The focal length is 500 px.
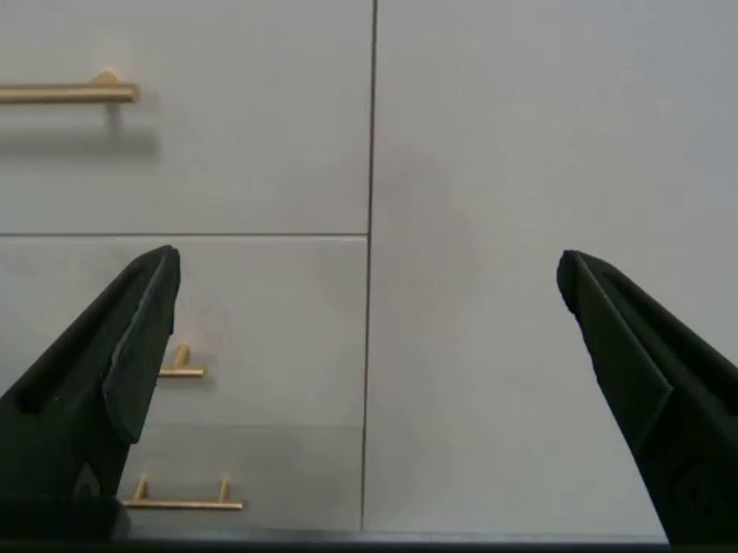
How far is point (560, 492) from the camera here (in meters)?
0.63

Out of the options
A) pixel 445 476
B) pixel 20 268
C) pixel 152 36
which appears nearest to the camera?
pixel 152 36

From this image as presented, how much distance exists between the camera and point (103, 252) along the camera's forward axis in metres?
0.35

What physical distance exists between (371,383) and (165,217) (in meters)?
0.24

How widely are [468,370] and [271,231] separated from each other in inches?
8.98

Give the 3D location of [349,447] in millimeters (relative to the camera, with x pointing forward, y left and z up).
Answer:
(545, 22, -187)

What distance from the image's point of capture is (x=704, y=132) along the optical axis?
319mm

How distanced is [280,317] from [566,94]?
0.848 ft

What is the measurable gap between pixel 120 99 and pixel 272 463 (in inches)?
16.82

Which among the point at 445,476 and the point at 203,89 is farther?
the point at 445,476

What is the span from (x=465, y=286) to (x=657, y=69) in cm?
18.5

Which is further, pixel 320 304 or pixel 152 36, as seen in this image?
pixel 320 304

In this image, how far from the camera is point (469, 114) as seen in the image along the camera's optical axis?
30.5 cm

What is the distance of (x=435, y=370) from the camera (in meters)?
0.46

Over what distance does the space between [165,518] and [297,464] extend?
0.762ft

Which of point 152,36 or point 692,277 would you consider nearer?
point 152,36

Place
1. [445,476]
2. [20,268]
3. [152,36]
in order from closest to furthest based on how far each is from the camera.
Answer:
[152,36], [20,268], [445,476]

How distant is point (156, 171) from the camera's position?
318 millimetres

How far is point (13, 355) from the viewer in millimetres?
423

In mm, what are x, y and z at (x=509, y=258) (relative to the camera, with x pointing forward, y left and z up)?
(381, -104, 13)

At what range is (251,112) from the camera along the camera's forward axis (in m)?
0.30

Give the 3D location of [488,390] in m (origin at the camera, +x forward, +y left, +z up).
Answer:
(0.487, -0.112, -0.110)

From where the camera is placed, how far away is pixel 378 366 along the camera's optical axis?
0.46 metres
